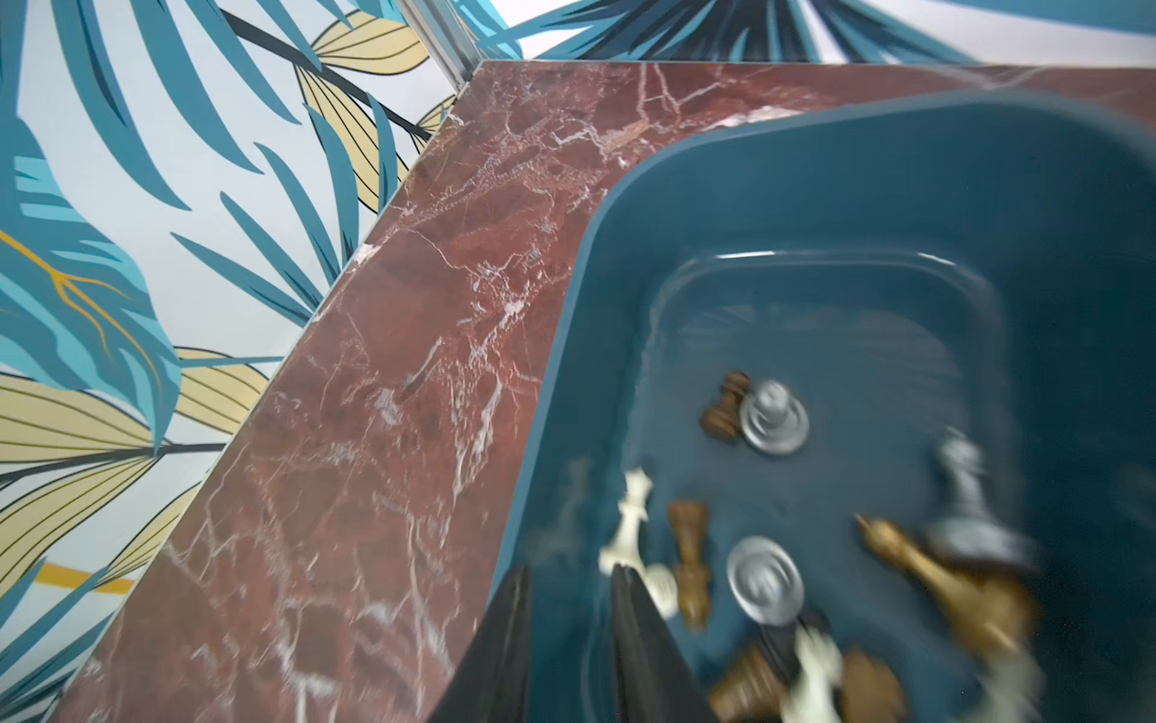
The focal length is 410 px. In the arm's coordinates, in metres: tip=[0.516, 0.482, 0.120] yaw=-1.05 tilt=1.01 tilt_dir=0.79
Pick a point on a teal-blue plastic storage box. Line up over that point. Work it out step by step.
Teal-blue plastic storage box: at (782, 206)
Going straight down, the gripper lands at: (653, 589)
Gap right in the picture: about 0.077 m
Gap up in the picture: about 0.138 m
Picture right, in the arm's axes = (cos(yaw), sin(yaw)) = (cos(-1.05), sin(-1.05)) = (0.498, -0.867)
Picture up, in the arm's axes = (-sin(yaw), cos(yaw)) = (0.867, 0.498)
Move = gap right * picture right + gap up * picture up = 0.077 * (0.498, -0.867) + 0.138 * (0.867, 0.498) = (0.158, 0.002) m
Goal = tip + move = (0.516, 0.482) + (0.158, 0.002) = (0.674, 0.484) m
Distance to move = sqrt(0.158^2 + 0.002^2) = 0.158 m
Lined up to begin with (within 0.02 m)? 0.158 >= 0.02, so no
